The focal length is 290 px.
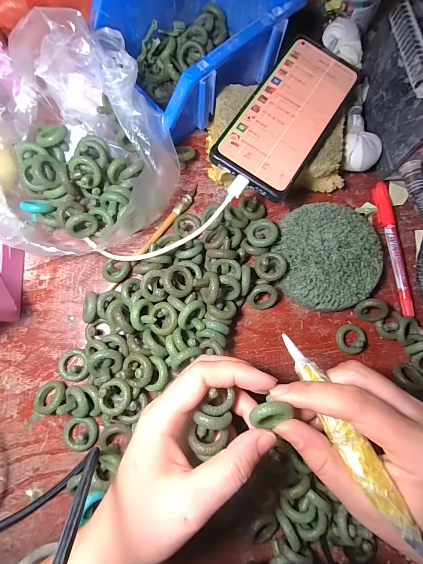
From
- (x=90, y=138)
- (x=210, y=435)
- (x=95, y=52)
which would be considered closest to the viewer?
(x=210, y=435)

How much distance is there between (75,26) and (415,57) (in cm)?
27.7

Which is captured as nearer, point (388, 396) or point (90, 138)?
point (388, 396)

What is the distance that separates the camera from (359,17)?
308 mm

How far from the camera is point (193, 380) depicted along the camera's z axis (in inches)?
7.02

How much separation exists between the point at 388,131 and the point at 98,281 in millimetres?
314

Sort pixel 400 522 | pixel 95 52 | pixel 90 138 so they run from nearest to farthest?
pixel 400 522, pixel 95 52, pixel 90 138

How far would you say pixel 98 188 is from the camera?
264 mm

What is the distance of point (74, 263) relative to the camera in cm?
27.4

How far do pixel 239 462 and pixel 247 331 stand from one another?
4.85 inches

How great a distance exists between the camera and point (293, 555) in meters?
0.22

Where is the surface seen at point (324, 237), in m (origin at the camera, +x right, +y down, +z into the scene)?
(0.106, -0.042, 0.267)

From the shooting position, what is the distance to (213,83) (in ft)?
0.81

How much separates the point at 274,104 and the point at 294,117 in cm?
2.2

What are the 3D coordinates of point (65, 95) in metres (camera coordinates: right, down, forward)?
(-0.136, -0.174, 0.267)

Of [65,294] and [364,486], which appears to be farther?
[65,294]

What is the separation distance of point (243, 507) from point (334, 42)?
1.487 feet

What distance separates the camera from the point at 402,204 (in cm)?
30.2

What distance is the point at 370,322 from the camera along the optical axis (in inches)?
10.96

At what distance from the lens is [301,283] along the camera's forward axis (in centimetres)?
25.9

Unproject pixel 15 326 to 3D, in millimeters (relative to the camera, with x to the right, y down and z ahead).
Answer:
(-178, 41, 259)

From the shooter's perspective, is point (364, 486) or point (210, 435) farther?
point (210, 435)

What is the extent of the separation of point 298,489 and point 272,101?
12.83 inches
